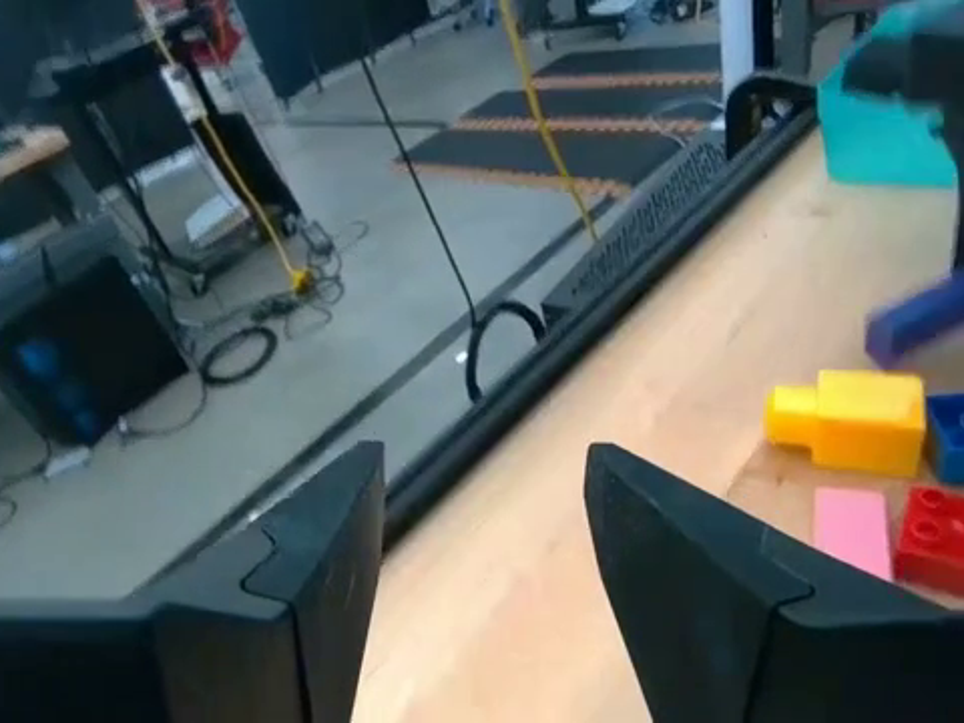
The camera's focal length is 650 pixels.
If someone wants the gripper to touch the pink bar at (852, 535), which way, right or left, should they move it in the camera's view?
right
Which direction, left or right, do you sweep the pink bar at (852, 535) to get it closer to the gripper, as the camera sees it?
left
